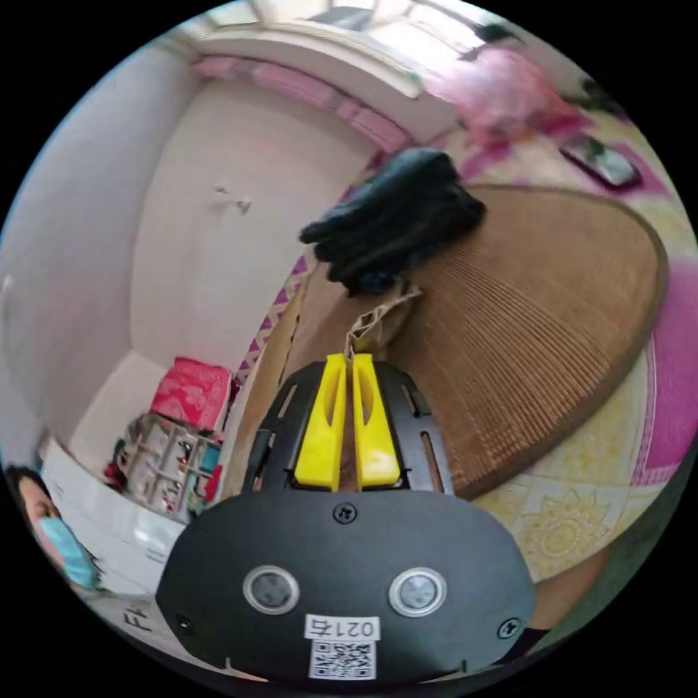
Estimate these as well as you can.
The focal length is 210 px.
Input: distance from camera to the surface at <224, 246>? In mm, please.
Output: 1718 mm from the camera.
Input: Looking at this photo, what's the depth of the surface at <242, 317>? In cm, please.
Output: The surface at <242, 317> sits about 222.9 cm away.
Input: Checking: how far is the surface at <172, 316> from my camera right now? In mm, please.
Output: Its depth is about 2106 mm.
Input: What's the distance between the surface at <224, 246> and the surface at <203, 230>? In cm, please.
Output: Looks like 31.7 cm.
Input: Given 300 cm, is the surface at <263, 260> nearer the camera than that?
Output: yes
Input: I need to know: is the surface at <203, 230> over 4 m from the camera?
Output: no
